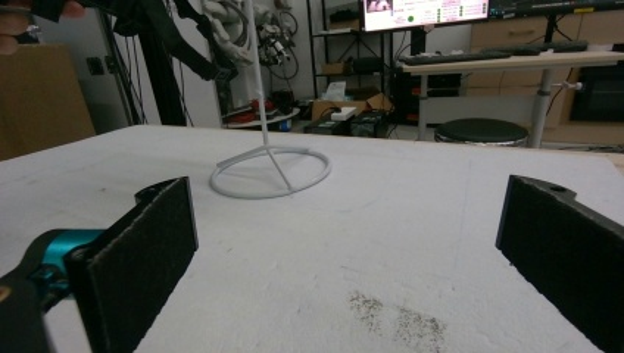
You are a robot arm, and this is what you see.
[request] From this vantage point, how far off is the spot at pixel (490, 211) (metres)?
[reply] 0.25
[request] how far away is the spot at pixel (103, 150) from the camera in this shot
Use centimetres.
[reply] 52
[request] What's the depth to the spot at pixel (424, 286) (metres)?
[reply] 0.18
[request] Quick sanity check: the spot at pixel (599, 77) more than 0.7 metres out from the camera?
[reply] Yes.
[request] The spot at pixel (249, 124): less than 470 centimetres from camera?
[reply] Yes.
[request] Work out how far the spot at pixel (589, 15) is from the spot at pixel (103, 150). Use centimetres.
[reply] 242
